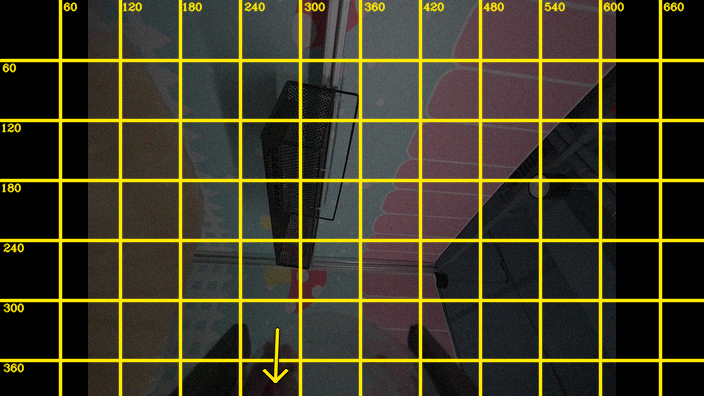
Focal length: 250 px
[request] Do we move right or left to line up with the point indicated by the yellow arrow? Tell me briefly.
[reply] My answer: left.
